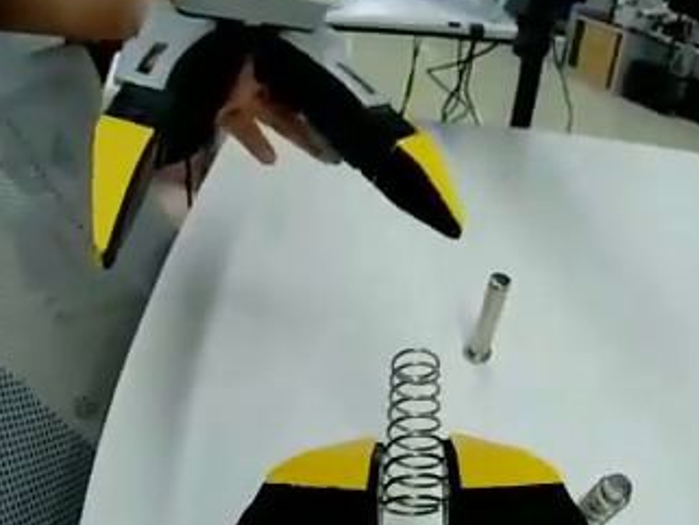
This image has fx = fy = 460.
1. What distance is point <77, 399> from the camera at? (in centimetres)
21.6 centimetres
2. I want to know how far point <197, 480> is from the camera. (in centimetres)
19.0 centimetres
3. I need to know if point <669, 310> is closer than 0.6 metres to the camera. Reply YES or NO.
YES
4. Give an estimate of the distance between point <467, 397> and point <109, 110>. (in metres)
0.218 metres
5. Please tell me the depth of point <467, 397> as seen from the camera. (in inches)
9.3 inches
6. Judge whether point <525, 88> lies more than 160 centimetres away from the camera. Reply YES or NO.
NO
